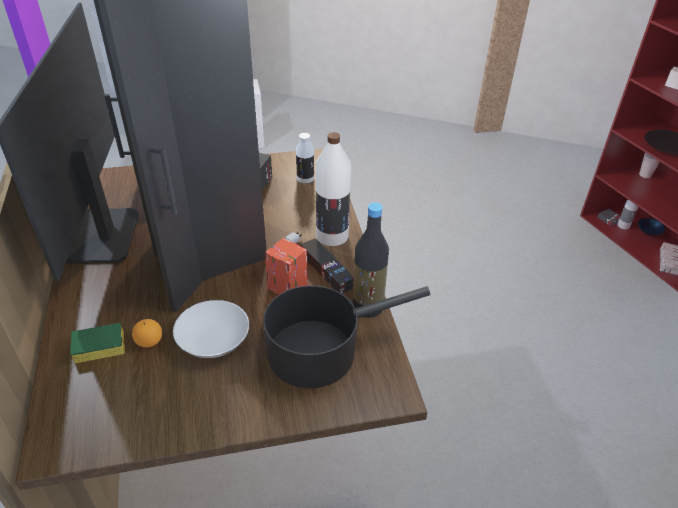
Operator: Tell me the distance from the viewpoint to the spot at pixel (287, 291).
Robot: 4.6 feet
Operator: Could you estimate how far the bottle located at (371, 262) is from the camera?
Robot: 4.5 feet
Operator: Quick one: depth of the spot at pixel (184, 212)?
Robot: 4.6 feet
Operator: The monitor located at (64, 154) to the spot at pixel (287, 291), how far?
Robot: 2.0 feet
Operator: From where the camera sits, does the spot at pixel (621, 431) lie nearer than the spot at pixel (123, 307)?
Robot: no
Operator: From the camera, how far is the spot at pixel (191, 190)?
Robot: 4.6 feet
